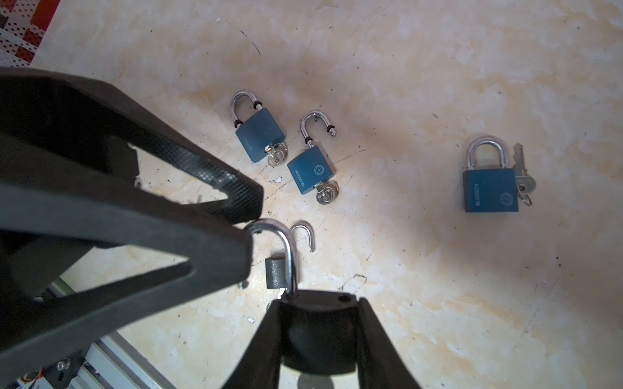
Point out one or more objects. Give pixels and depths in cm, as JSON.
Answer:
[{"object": "black padlock", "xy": [318, 336], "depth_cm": 8.3}]

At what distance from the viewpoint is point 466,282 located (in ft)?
0.626

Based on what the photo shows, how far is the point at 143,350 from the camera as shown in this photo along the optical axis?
0.255 m

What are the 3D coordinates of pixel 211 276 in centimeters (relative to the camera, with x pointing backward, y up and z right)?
(-6.3, -2.3, -3.0)

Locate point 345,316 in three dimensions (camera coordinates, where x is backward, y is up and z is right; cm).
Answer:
(-8.3, -4.5, 1.1)

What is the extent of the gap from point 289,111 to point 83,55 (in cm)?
36.1

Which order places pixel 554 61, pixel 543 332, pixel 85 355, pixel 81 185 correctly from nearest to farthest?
1. pixel 81 185
2. pixel 543 332
3. pixel 554 61
4. pixel 85 355

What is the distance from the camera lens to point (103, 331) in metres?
0.059

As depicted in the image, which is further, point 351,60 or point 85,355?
point 85,355

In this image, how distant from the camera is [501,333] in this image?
181mm

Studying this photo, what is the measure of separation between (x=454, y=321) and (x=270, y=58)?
317mm

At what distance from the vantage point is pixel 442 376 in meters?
0.187

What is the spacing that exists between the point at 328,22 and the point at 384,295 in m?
0.281

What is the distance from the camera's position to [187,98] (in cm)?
28.3

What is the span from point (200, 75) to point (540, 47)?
0.365 metres

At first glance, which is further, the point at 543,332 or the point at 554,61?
the point at 554,61

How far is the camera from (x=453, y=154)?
0.672 feet

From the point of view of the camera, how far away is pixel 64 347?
0.183 feet
